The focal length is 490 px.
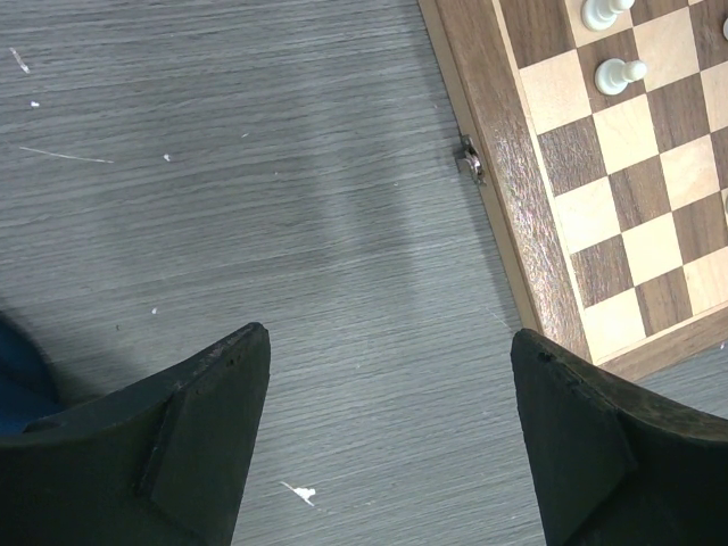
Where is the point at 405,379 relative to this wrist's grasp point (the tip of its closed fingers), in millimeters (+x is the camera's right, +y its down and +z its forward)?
(15, 39, 119)

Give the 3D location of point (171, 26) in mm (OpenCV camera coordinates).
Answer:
(-84, -108, 220)

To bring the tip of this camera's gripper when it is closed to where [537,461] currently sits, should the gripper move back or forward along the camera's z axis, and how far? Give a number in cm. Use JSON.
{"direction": "back", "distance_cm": 3.1}

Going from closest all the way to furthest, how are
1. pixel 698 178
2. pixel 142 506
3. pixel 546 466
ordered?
pixel 142 506 < pixel 546 466 < pixel 698 178

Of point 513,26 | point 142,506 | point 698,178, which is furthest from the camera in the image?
point 698,178

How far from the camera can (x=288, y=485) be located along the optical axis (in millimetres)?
271

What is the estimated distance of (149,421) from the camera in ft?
0.27

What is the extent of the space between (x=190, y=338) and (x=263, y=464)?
0.261 feet

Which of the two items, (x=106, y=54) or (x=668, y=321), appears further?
(x=668, y=321)

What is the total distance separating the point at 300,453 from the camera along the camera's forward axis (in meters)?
0.27

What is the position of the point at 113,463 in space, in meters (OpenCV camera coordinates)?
(-0.035, 0.027, 0.070)

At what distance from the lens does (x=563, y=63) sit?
0.22m

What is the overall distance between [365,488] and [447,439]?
0.05 m

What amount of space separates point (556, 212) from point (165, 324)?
0.651 ft

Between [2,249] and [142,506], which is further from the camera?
[2,249]

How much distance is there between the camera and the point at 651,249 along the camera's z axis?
0.799ft

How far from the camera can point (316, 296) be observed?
25.2 centimetres

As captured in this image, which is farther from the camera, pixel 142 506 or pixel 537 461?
pixel 537 461

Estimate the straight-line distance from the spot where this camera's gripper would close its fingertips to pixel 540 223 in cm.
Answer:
12.3

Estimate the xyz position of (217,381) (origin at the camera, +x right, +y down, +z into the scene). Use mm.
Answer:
(-31, 23, 108)

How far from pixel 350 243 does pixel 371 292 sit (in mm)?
28

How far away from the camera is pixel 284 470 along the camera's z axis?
269 millimetres

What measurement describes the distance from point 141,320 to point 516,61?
213mm

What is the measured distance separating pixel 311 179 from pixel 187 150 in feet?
0.19

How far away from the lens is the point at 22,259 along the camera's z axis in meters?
0.23

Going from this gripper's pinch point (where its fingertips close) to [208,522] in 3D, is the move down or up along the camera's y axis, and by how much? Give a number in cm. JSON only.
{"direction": "down", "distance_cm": 3.3}

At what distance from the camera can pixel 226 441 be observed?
0.11m
